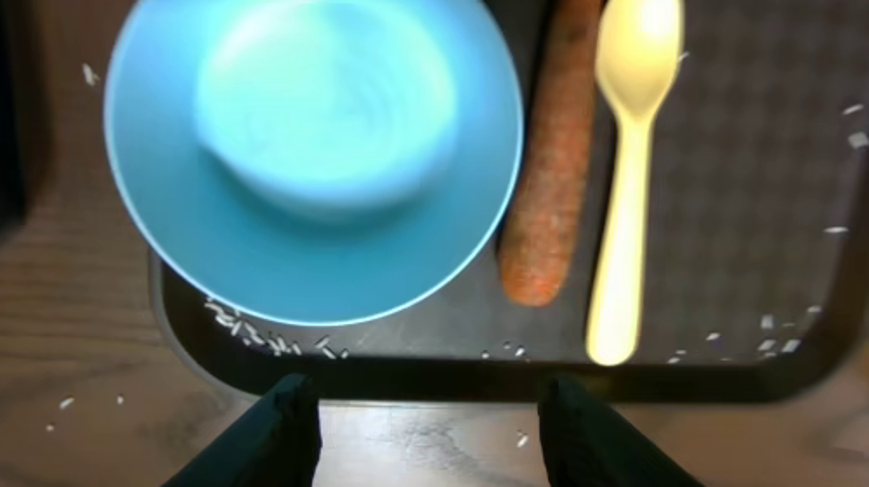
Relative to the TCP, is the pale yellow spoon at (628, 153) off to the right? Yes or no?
Yes.
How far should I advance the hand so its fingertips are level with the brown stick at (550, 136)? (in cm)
About 11.8 cm, forward only.
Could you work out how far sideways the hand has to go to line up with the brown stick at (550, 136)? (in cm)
Estimate: 4.5 cm right.
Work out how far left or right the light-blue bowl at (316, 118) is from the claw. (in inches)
From here, 1.5 in left.
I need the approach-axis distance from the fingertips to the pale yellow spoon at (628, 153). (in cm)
It's 12.9 cm.
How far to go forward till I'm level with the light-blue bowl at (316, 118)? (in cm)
12.8 cm ahead.
